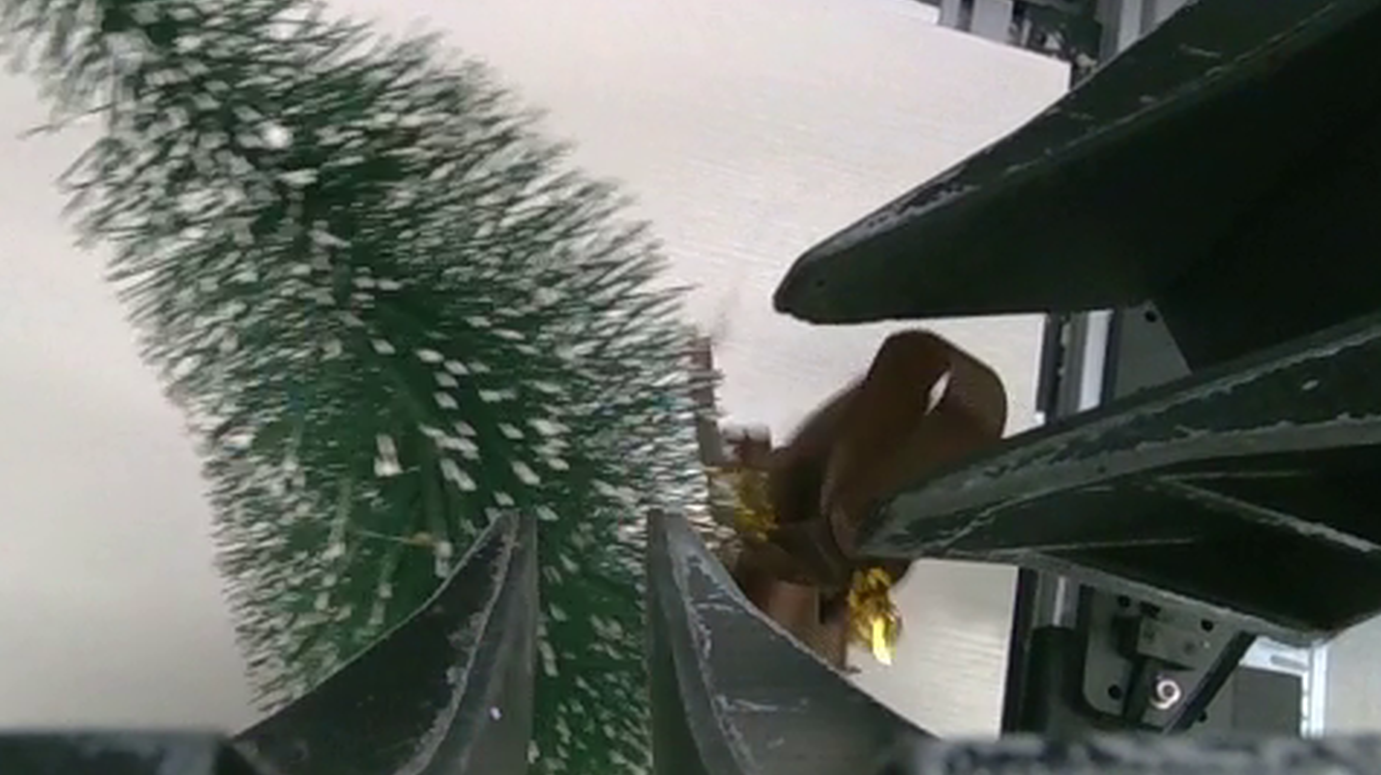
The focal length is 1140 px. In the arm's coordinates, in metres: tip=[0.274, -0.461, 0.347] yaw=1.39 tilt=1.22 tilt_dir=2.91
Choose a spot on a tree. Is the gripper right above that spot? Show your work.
Tree: at (410, 326)
Spot straight below the gripper: (571, 577)
Error right in the image ≈ -0.026 m
Error up in the image ≈ 0.034 m
Image right, in the arm's axes = (cos(yaw), sin(yaw)) = (cos(1.39), sin(1.39)) = (0.180, 0.984)
Image up, in the arm's axes = (-sin(yaw), cos(yaw)) = (-0.984, 0.180)
Move = error right · image right + error up · image up = -0.026 · (0.180, 0.984) + 0.034 · (-0.984, 0.180) = (-0.038, -0.019) m
Goal = tip + move = (0.274, -0.461) + (-0.038, -0.019) = (0.236, -0.480) m
Distance to move = √((-0.038)² + (-0.019)²) = 0.042 m
Lined up (within 0.02 m)? 0.042 ≥ 0.02, so no
